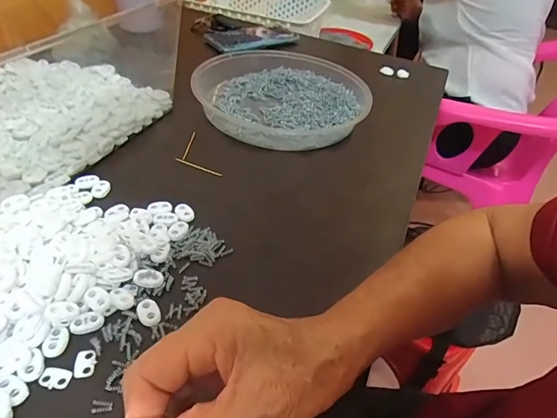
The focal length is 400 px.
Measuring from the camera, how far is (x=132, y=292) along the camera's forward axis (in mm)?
311

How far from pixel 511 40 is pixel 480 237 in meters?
0.898

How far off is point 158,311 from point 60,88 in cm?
34.1

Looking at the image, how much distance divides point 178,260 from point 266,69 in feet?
1.268

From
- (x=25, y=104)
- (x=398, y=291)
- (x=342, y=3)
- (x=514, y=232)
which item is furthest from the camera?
(x=342, y=3)

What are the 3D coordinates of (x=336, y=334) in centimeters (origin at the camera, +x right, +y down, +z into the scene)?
(3.0, 6.5, 21.1)

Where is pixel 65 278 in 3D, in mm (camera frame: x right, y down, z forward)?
(-157, 51, 296)

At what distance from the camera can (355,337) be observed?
21.5cm

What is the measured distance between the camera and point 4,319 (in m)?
0.265

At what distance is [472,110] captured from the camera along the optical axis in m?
0.899

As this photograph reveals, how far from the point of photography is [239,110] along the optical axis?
1.771ft

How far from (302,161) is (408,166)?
13.4 centimetres

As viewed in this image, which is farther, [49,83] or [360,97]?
[360,97]

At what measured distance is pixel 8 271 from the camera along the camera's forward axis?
27.9 centimetres

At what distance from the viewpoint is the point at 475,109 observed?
898 millimetres

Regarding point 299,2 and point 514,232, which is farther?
point 299,2

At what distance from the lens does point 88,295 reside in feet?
0.975

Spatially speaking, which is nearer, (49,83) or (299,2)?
(49,83)

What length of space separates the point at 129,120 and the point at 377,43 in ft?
2.968

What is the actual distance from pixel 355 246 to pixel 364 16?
113.6 cm

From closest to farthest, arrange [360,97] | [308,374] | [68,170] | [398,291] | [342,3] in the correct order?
[308,374], [398,291], [68,170], [360,97], [342,3]

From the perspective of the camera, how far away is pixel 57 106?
1.499ft

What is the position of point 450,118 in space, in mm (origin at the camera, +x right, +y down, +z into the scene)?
(391, -207, 919)
